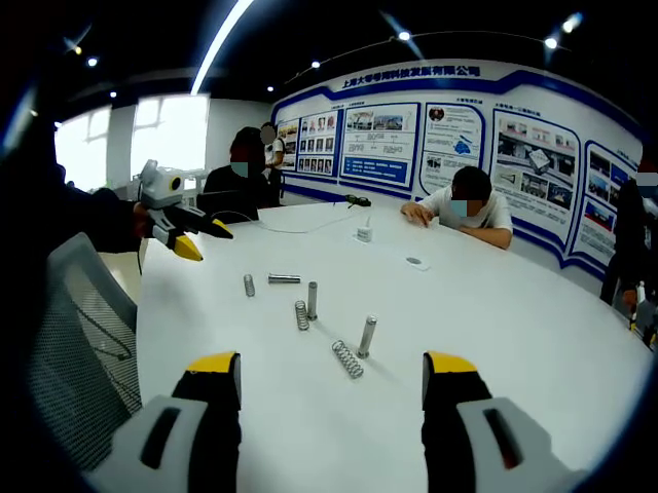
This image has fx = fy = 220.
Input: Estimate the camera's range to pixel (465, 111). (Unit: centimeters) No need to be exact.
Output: 148
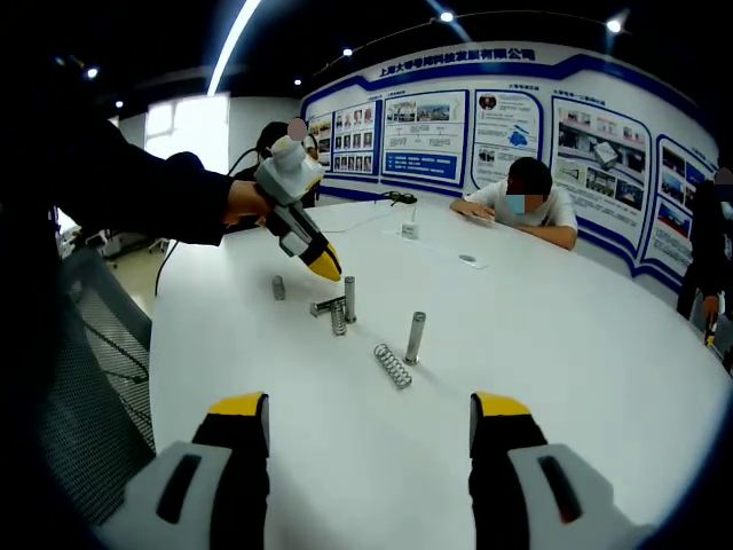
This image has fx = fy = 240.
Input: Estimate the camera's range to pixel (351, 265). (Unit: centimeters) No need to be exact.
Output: 44
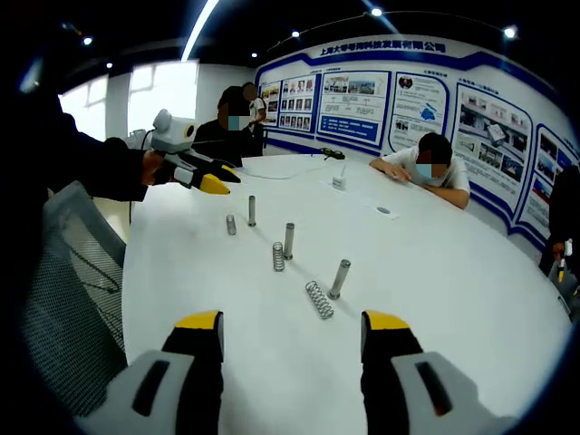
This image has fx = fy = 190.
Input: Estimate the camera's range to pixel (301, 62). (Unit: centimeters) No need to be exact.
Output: 251
